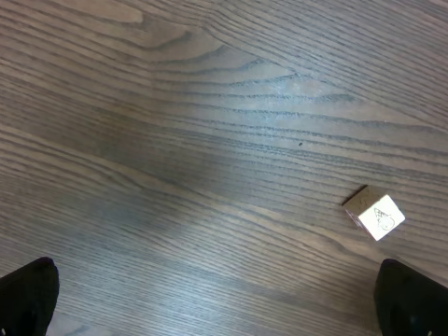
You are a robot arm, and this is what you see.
1. I'm wondering whether the block at (x=373, y=211) is less wide than 2in.
Yes
2. How far off is the block at (x=373, y=211) from whoever took this picture in inches? Round it.
Roughly 10in
